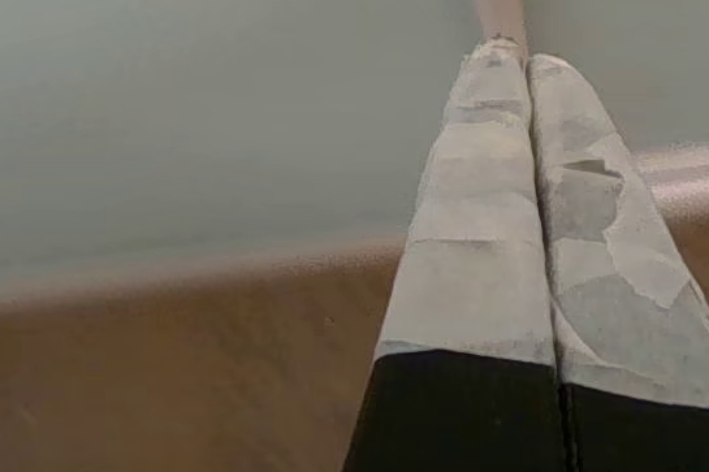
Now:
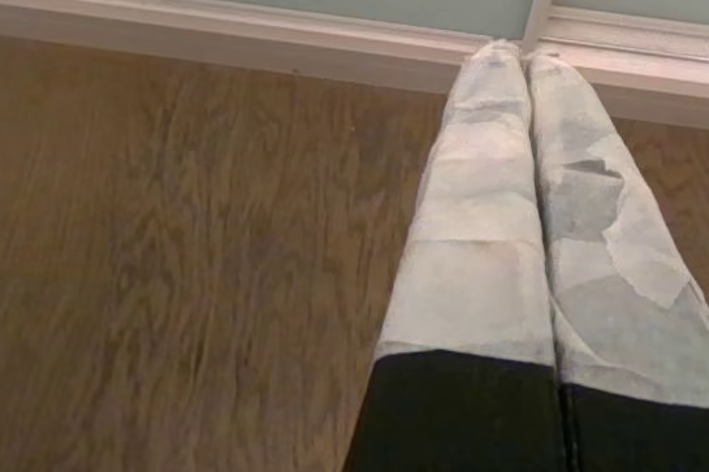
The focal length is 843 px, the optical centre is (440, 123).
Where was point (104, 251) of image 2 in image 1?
out of view
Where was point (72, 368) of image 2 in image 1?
out of view
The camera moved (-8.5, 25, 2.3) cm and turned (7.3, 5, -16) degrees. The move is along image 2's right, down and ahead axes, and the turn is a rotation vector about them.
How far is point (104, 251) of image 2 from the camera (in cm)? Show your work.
Same point in image 1: out of view, so can't triangulate
Estimated depth: about 69.6 cm
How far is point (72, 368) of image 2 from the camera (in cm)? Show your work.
Same point in image 1: out of view, so can't triangulate
Estimated depth: about 65.5 cm
